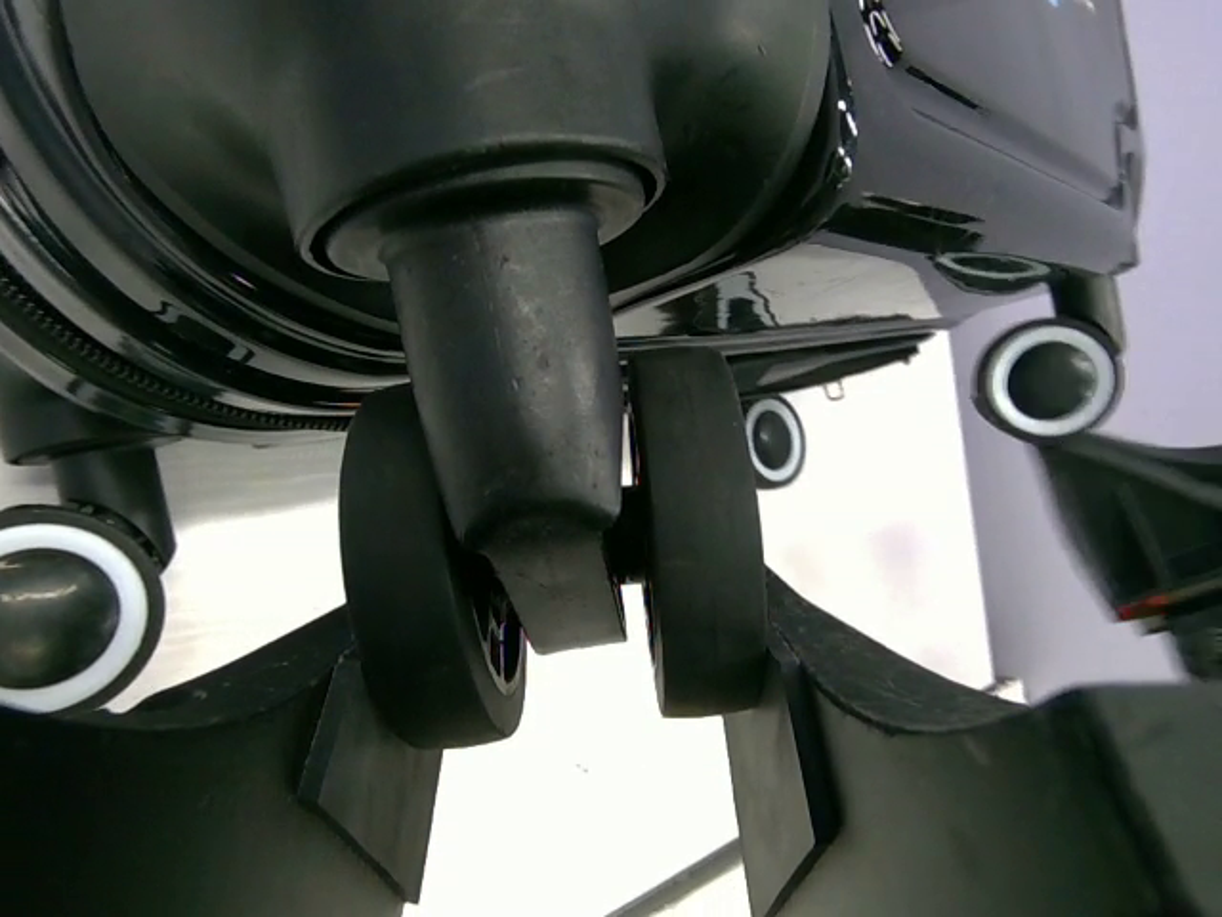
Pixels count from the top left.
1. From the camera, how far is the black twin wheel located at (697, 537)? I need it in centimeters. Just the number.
9.3
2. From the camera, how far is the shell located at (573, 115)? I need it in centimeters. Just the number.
7.9
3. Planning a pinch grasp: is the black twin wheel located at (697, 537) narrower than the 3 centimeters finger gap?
Yes.
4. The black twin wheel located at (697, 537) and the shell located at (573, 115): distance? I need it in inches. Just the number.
2.0
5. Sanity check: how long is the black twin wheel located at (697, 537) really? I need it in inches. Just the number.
2.0
